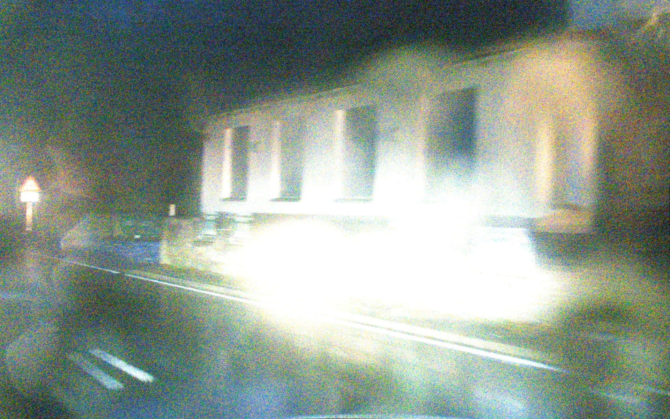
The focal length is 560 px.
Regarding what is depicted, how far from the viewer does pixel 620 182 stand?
908cm

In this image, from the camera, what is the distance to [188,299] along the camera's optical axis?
551 inches

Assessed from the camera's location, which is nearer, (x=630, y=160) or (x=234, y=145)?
(x=630, y=160)

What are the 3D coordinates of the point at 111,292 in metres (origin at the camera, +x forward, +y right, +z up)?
(30.13, -12.25, -4.39)

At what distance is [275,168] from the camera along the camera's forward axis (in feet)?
45.0

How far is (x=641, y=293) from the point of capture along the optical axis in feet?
20.1

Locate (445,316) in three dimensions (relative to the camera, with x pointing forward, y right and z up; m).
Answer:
(7.87, 1.46, -1.46)

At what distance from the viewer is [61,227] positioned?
97.6 feet

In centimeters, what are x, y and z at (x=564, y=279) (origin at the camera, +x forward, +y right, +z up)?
(677, 269, -84)

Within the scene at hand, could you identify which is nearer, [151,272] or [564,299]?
[564,299]

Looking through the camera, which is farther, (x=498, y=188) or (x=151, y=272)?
(x=151, y=272)

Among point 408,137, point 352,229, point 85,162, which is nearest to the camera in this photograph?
point 352,229

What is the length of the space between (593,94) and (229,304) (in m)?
8.37

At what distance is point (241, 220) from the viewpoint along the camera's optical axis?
47.9 feet

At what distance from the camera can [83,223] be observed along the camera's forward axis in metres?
29.9

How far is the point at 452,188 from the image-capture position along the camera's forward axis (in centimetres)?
985

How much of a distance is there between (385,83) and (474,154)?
235 centimetres

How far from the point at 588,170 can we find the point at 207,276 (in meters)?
8.13

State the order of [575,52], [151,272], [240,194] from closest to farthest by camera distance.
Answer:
[575,52]
[151,272]
[240,194]

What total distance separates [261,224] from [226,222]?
1.44 metres

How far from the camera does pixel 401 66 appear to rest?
1009 centimetres

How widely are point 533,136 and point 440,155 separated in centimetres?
195

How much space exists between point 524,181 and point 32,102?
29798 millimetres
